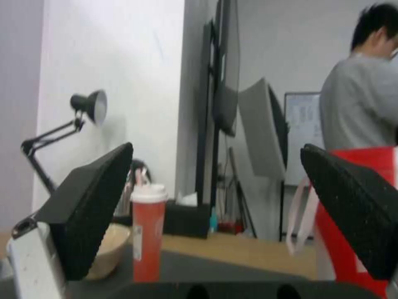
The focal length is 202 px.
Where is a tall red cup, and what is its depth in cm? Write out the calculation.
Pixel: (147, 233)
Edges: (132, 233), (162, 233)
Apparent span = 162 - 132 = 30 px
Physical span ≈ 6.7 cm
Distance = focal length · physical span / apparent span = 202 · 6.7 / 30 = 45.1 cm
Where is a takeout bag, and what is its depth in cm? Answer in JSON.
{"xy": [336, 244], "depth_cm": 36.4}
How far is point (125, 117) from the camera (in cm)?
103.4
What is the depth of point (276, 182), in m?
2.841
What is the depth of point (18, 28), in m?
1.041
